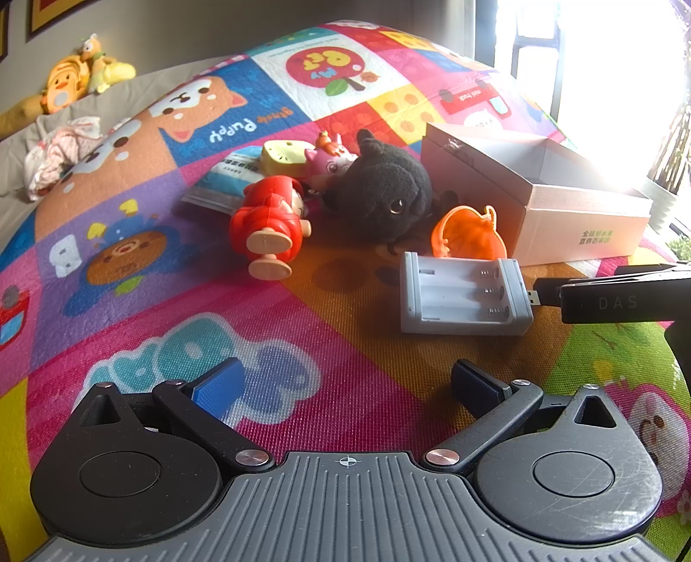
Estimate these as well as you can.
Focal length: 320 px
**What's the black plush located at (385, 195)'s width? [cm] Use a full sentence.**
The black plush located at (385, 195) has a width of 6.5 cm.

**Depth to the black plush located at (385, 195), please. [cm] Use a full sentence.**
From the viewpoint of this photo, the black plush located at (385, 195) is 20.9 cm away.

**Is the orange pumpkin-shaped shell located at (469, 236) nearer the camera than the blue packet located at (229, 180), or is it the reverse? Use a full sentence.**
Checking the orange pumpkin-shaped shell located at (469, 236) against the blue packet located at (229, 180), the one with less depth is the orange pumpkin-shaped shell.

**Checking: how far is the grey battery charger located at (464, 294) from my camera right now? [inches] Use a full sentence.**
The distance from the camera to the grey battery charger located at (464, 294) is 7.2 in.

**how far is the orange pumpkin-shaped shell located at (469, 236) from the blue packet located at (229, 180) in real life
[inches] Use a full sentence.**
The segment joining the blue packet located at (229, 180) and the orange pumpkin-shaped shell located at (469, 236) has a length of 8.1 in.

